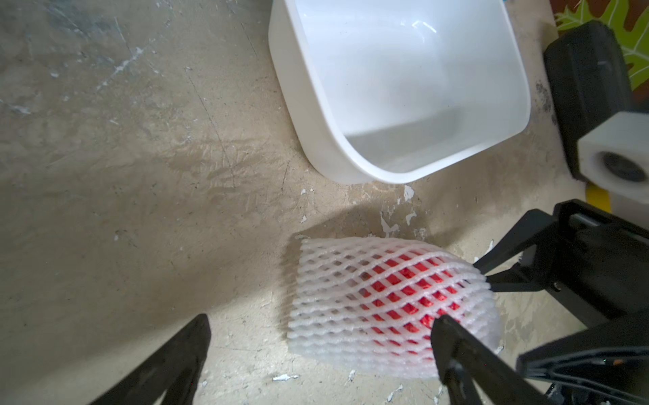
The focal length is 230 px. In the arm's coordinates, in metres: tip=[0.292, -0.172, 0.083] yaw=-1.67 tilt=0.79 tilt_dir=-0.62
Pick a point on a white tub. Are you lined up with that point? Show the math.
White tub: at (402, 78)
Spot straight below the gripper: (277, 296)
Offset right in the picture ≈ 0.123 m
Offset up in the picture ≈ 0.194 m
Picture right, in the arm's axes = (cos(yaw), sin(yaw)) = (cos(-1.67), sin(-1.67)) = (-0.099, -0.995)
Picture up, in the arm's axes = (-sin(yaw), cos(yaw)) = (0.995, -0.099)
Move = offset right × picture right + offset up × picture up = 0.123 × (-0.099, -0.995) + 0.194 × (0.995, -0.099) = (0.181, -0.142) m
Goal = tip + move = (0.292, -0.172) + (0.181, -0.142) = (0.473, -0.314) m
Length of the move = √(0.181² + (-0.142)²) = 0.230 m
Lined up (within 0.02 m)? 0.230 ≥ 0.02, so no
